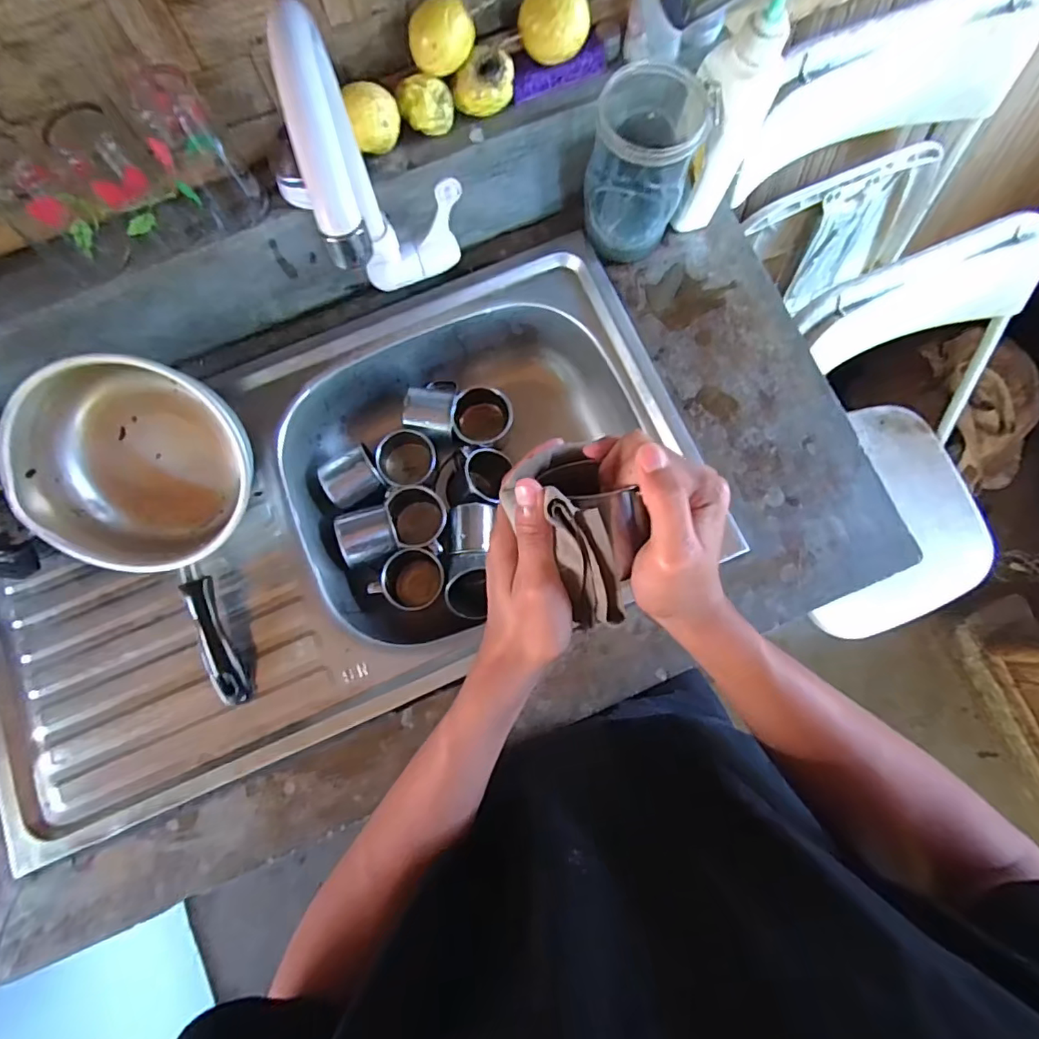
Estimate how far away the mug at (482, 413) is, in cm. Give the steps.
Edge pixels: (452, 417), (513, 417)
Real size ≈ 7.6 cm
Size in the image = 513 - 452 = 61 px
Focal length ≈ 540 px
Distance from the camera = focal length × real size / size in the image = 540 × 7.6 / 61 = 67.3 cm
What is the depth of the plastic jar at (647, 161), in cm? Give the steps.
Edge pixels: (682, 67), (603, 259)
Real size ≈ 20.5 cm
Size in the image = √((682 - 603)² + (259 - 67)²) = 208 px
Distance from the camera = focal length × real size / size in the image = 540 × 20.5 / 208 = 53.2 cm
